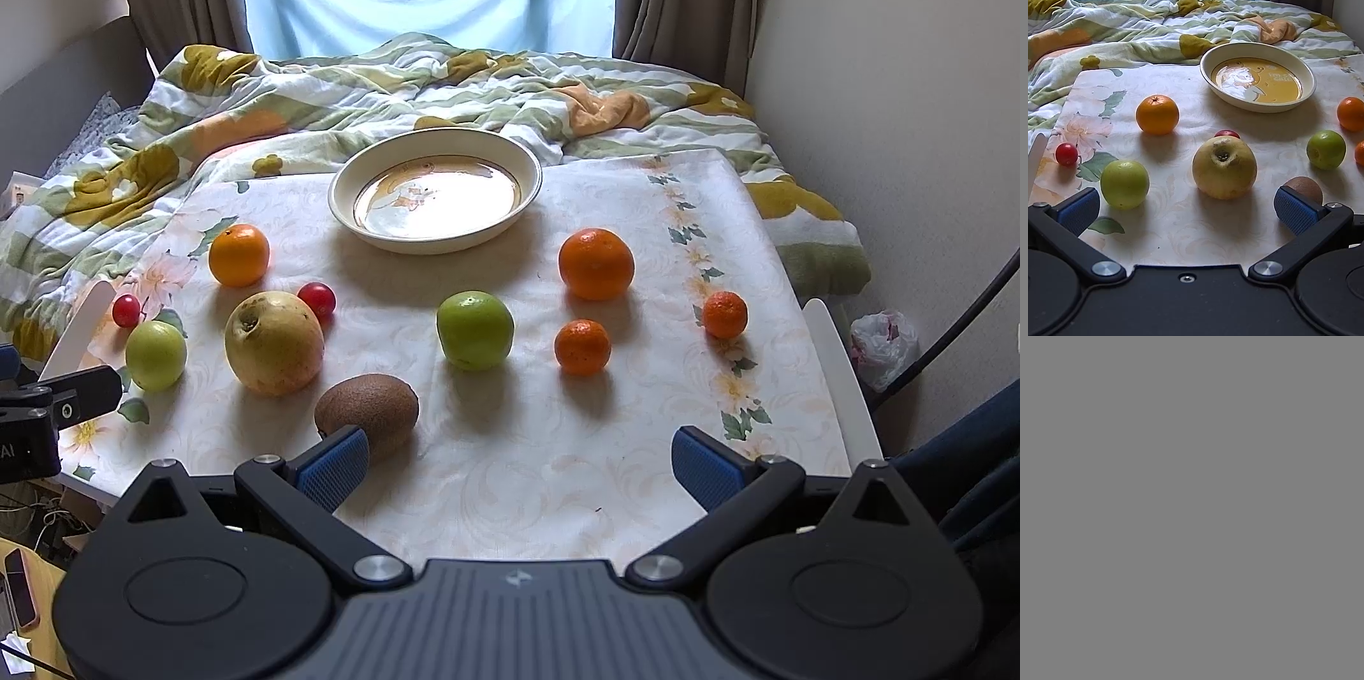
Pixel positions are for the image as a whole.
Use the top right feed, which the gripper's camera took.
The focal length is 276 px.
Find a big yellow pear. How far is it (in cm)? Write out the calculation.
Position in the image: (1224, 168)
Edges: (1191, 167), (1257, 167)
Size in pixels = 1257 - 1191 = 66 px
Real size ≈ 7.0 cm
Distance from the camera = focal length * real size / size in pixels = 276 * 7.0 / 66 = 29.3 cm
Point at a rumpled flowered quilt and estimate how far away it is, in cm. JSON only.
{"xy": [1047, 54], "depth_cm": 87.8}
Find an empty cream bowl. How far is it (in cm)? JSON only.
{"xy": [1258, 76], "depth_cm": 47.5}
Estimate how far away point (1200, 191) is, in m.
0.313
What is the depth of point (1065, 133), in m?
0.377
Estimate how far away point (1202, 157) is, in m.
0.286
